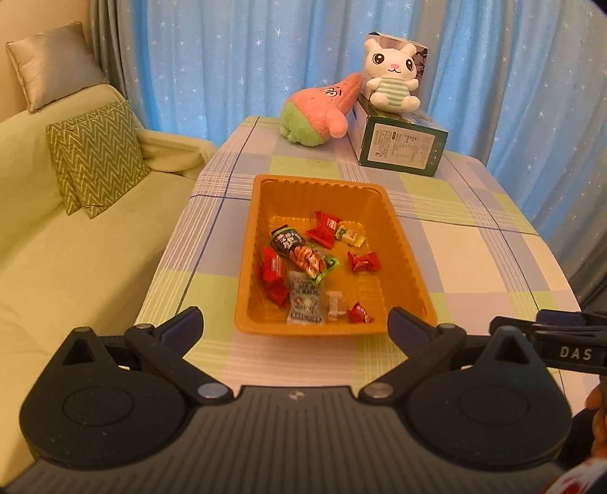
How far away from the viewer does the orange tray seen at 262,198 sit?
=> about 42.6cm
Find the depth of the surface at 397,332.
=> about 11.9cm
Give me the range from the camera to the surface at 397,162.
=> about 62.3cm
closest to cam between the surface at 158,18 and the surface at 100,373?
=> the surface at 100,373
Who's farther from the camera here, the surface at 285,119 or the surface at 235,103?
=> the surface at 235,103
